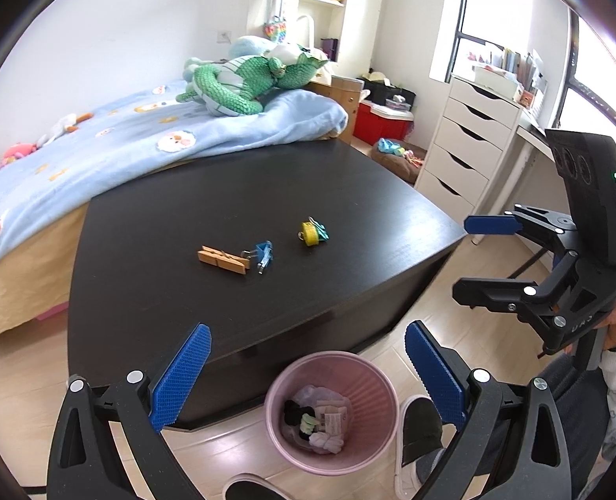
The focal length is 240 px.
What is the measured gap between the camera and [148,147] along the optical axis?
0.389m

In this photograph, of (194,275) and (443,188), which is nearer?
(194,275)

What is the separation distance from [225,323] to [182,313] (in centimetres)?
4.7

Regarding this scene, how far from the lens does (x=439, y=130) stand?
0.892m

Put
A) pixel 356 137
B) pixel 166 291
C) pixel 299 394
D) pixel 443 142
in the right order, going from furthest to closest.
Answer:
pixel 356 137 → pixel 443 142 → pixel 299 394 → pixel 166 291

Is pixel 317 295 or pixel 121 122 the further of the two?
pixel 121 122

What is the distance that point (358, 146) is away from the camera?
1.558 metres

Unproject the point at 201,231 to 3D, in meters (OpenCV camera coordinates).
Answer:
(-0.136, -0.025, 0.290)

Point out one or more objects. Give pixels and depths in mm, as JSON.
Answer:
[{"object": "pink bin", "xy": [331, 409], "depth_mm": 431}, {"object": "bench", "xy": [187, 213], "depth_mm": 313}]

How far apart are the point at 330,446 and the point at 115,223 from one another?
562mm

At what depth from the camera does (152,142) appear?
0.401 metres

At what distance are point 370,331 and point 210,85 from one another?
67.3cm

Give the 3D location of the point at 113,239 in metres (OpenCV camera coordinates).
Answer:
(-0.277, -0.018, 0.263)

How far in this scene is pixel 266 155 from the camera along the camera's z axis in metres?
0.462

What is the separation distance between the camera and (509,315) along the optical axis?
2.278 feet

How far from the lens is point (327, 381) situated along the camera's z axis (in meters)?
0.458

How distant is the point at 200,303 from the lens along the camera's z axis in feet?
0.716

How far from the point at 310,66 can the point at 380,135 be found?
3.675ft
